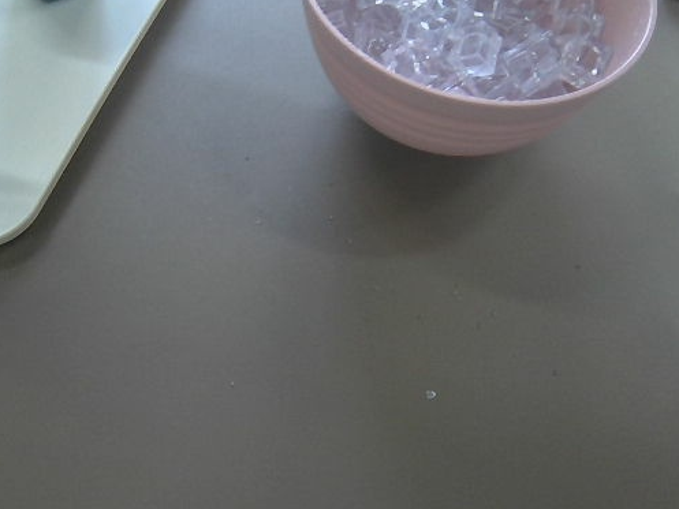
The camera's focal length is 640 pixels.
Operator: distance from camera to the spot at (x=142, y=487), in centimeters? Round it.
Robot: The spot at (x=142, y=487) sits about 30 centimeters away.
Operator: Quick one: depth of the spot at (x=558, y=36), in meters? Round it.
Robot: About 0.39 meters.
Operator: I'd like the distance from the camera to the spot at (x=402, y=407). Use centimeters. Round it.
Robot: 33 centimeters or so.
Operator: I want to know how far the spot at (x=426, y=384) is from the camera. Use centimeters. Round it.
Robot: About 34 centimeters from the camera.
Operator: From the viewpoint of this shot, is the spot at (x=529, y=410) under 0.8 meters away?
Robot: yes
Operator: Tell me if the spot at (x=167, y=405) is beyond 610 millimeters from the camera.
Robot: no
